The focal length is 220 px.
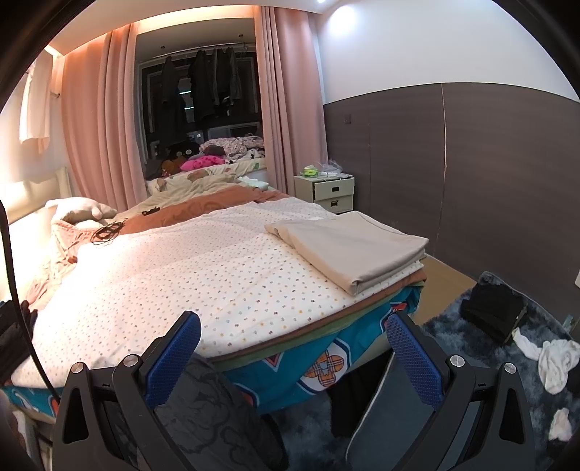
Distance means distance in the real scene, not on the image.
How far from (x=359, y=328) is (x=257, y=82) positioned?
316.4 centimetres

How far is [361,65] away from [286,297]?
6.419 ft

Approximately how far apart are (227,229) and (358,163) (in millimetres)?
1432

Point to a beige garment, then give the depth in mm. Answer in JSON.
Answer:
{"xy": [352, 244], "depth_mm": 605}

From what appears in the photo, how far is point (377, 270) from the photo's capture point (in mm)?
489

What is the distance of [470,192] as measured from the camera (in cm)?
95.0

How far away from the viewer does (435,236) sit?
1.286 metres

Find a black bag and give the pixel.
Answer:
[494,312]

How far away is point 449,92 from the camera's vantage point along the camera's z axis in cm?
81.0

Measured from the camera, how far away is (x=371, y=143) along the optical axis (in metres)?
1.605

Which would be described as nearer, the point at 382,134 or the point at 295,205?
the point at 295,205

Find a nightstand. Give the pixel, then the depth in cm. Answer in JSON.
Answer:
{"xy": [326, 192], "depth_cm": 182.3}

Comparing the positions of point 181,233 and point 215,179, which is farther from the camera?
point 215,179

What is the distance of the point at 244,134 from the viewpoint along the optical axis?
2.687 meters

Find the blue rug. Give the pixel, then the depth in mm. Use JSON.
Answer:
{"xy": [472, 344], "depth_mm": 664}

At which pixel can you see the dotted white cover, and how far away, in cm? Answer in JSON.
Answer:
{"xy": [181, 268], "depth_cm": 63.9}

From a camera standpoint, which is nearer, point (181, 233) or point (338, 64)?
point (181, 233)

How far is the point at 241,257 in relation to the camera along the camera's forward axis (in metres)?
0.659

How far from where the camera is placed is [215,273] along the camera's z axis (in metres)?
0.595

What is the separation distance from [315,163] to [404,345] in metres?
2.209

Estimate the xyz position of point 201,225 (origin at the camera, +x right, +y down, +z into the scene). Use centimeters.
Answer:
(-44.4, -11.8, 101.5)

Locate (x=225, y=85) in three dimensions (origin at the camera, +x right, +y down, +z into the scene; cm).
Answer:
(-70.3, -170.9, 178.8)
